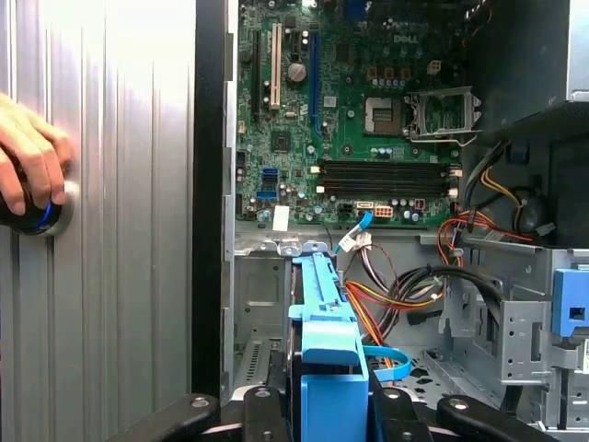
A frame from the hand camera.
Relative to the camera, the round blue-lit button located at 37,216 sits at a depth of 0.38 metres.
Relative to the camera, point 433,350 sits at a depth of 0.42 metres.
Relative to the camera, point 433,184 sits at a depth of 0.39 metres.
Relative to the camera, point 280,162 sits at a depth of 0.39 metres.
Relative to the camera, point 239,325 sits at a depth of 0.41 metres.
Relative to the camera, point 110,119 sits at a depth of 0.41 metres.
